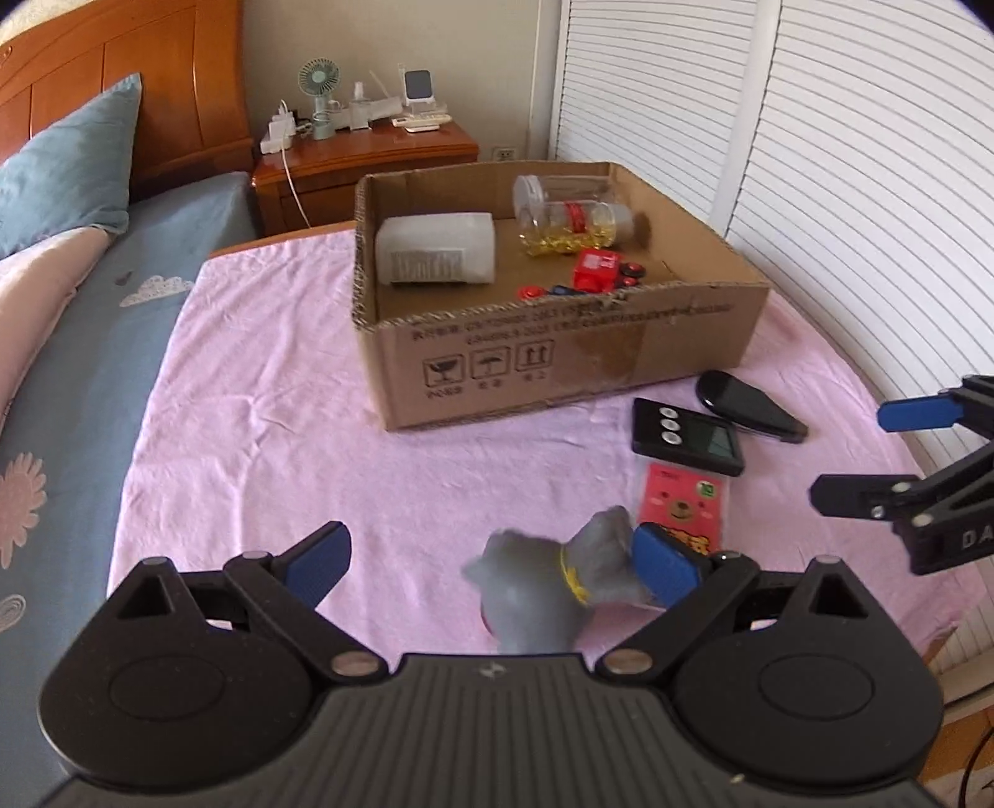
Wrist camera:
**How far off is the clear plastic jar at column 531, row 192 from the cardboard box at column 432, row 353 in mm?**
Approximately 234 mm

